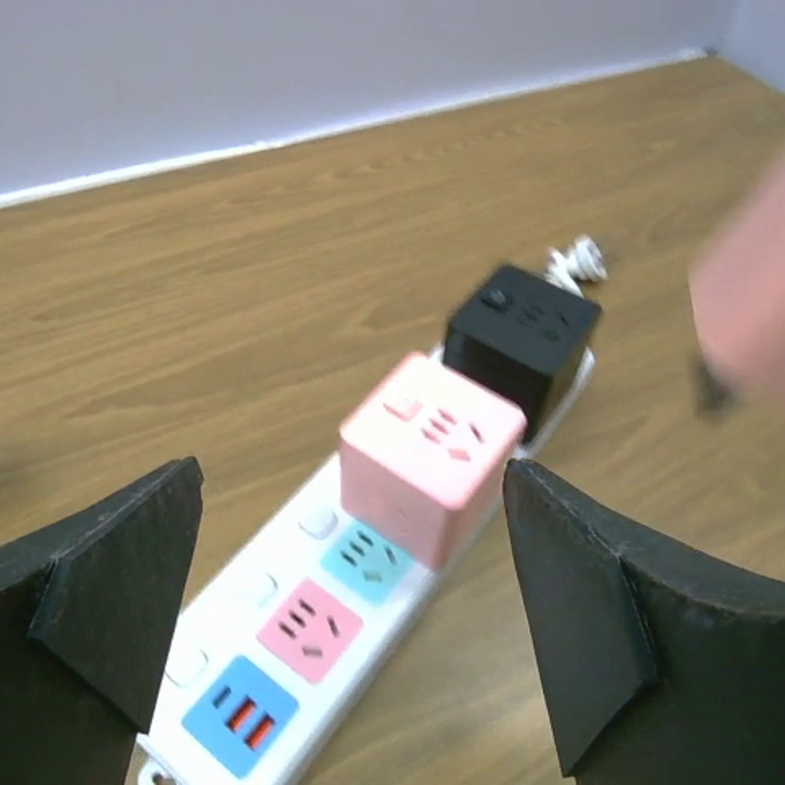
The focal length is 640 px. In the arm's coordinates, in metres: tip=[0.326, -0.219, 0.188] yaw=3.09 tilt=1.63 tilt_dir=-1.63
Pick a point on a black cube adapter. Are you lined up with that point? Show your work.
Black cube adapter: pixel (515, 339)
Going straight down, the gripper lands at: (351, 683)
Gap right in the image: about 0.074 m
Gap up in the image: about 0.133 m
Image right, in the arm's axes = (cos(yaw), sin(yaw)) = (cos(3.09), sin(3.09)) = (-0.999, 0.052)
Image up, in the arm's axes = (-sin(yaw), cos(yaw)) = (-0.052, -0.999)
Move = gap right * image right + gap up * image up = 0.074 * (-0.999, 0.052) + 0.133 * (-0.052, -0.999) = (-0.081, -0.129) m
Goal = tip + move = (0.326, -0.219) + (-0.081, -0.129) = (0.245, -0.348) m
Distance to move = sqrt((-0.081)^2 + (-0.129)^2) = 0.152 m
Lined up (within 0.02 m)? 0.152 >= 0.02, so no
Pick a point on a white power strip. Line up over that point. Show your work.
White power strip: pixel (229, 694)
Going straight down, the gripper lands at: (351, 683)
Gap right in the image: about -0.048 m
Gap up in the image: about -0.004 m
Image right, in the arm's axes = (cos(yaw), sin(yaw)) = (cos(3.09), sin(3.09)) = (-0.999, 0.052)
Image up, in the arm's axes = (-sin(yaw), cos(yaw)) = (-0.052, -0.999)
Move = gap right * image right + gap up * image up = -0.048 * (-0.999, 0.052) + (-0.004) * (-0.052, -0.999) = (0.048, 0.002) m
Goal = tip + move = (0.326, -0.219) + (0.048, 0.002) = (0.374, -0.217) m
Distance to move = sqrt(0.048^2 + 0.002^2) = 0.048 m
Lined up already (within 0.02 m)? 0.048 >= 0.02, so no
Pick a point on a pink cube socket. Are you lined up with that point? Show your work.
Pink cube socket: pixel (429, 442)
Going straight down, the gripper lands at: (351, 683)
Gap right in the image: about 0.030 m
Gap up in the image: about 0.074 m
Image right, in the arm's axes = (cos(yaw), sin(yaw)) = (cos(3.09), sin(3.09)) = (-0.999, 0.052)
Image up, in the arm's axes = (-sin(yaw), cos(yaw)) = (-0.052, -0.999)
Move = gap right * image right + gap up * image up = 0.030 * (-0.999, 0.052) + 0.074 * (-0.052, -0.999) = (-0.034, -0.072) m
Goal = tip + move = (0.326, -0.219) + (-0.034, -0.072) = (0.292, -0.291) m
Distance to move = sqrt((-0.034)^2 + (-0.072)^2) = 0.080 m
Lined up (within 0.02 m)? 0.080 >= 0.02, so no
